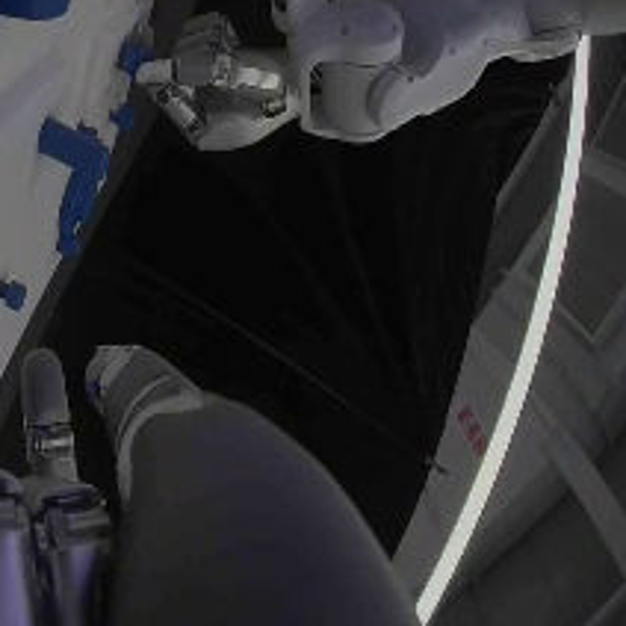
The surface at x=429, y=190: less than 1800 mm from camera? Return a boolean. True
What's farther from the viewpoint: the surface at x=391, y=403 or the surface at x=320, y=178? The surface at x=391, y=403
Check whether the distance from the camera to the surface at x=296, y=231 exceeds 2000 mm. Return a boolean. False
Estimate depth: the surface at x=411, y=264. Around 1158 mm
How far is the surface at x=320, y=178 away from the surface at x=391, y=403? Around 534 mm
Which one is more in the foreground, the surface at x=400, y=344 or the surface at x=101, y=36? The surface at x=101, y=36
